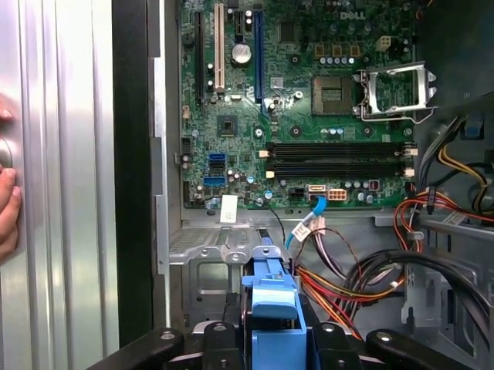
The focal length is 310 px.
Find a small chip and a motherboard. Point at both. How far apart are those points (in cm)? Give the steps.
Small chip: pixel (287, 27), depth ≈ 31.8 cm
Motherboard: pixel (279, 136), depth ≈ 32.0 cm
Offset across the image ≈ 11.6 cm
Depth offset = 32.0 - 31.8 = 0.2 cm
Total distance = sqrt(offset across the image^2 + depth offset^2) = sqrt(11.6^2 + 0.2^2) = 11.6 cm
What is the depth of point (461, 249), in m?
0.25
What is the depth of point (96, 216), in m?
0.34
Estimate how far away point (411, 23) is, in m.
0.32
